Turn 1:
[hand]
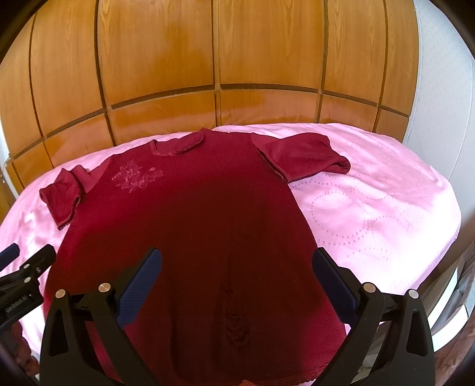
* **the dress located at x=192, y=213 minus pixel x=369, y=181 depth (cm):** -7.8
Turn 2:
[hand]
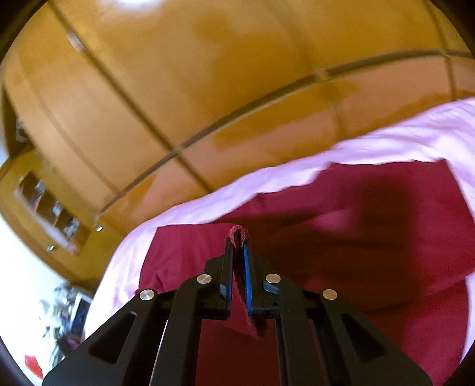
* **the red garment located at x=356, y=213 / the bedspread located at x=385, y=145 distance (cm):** 15.3
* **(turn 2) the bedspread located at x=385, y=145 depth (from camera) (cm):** 21.9
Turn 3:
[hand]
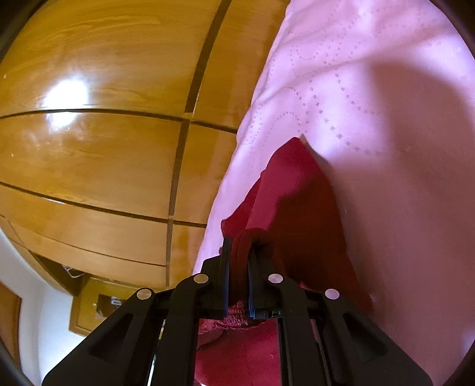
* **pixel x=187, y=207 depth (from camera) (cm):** 62.8
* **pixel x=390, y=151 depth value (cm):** 7.3
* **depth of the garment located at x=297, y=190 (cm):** 12.9
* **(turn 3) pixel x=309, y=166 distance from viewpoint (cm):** 13.4
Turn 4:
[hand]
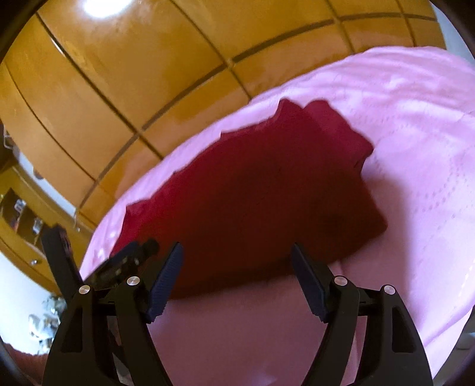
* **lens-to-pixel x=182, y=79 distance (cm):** 45.7
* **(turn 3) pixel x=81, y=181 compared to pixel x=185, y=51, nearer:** pixel x=185, y=51
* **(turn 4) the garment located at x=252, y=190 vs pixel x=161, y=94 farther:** pixel x=161, y=94
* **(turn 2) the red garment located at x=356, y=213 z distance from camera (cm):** 18.2
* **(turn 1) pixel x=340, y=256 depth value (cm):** 20.5
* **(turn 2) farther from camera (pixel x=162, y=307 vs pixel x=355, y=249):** pixel x=355, y=249
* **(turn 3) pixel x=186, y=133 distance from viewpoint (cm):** 44.5
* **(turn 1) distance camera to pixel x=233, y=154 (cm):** 37.1
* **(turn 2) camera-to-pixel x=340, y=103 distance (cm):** 29.7
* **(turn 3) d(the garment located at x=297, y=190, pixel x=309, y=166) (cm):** 2.4
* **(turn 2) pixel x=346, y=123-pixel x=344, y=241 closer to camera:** pixel x=344, y=241
